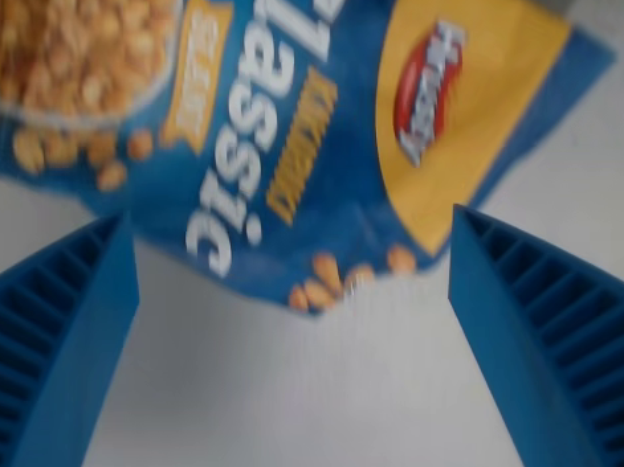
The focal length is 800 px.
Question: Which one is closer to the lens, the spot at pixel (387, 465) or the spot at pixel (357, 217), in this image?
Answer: The spot at pixel (357, 217).

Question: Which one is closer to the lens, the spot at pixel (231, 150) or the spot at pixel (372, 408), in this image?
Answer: The spot at pixel (231, 150).

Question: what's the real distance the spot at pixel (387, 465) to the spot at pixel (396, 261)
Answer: 125 millimeters.

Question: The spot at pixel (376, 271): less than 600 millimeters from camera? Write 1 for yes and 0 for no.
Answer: 1

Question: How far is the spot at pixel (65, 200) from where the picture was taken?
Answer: 308 millimeters.

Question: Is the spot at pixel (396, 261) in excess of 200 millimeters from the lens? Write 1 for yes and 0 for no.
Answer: 1

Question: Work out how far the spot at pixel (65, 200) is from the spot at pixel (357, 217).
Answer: 114 millimeters.

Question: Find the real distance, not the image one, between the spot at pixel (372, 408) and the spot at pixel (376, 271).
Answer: 91 millimeters.

